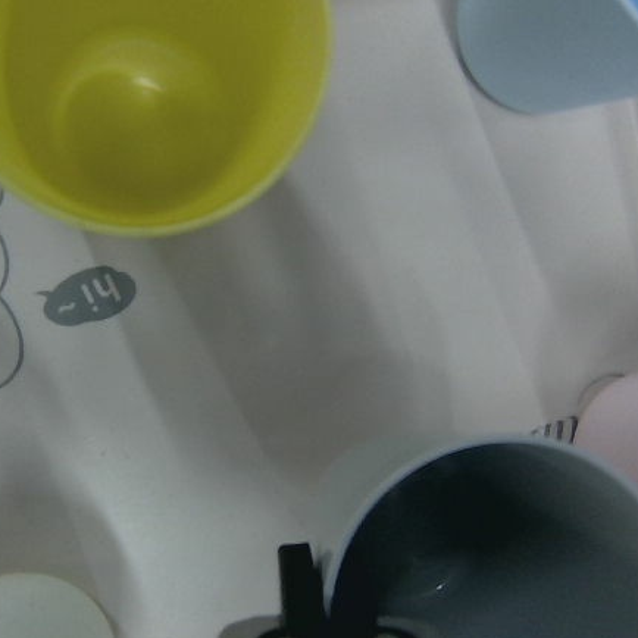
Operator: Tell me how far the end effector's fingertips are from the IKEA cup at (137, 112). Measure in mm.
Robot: roughly 144 mm
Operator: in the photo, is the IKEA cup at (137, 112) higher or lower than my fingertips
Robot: higher
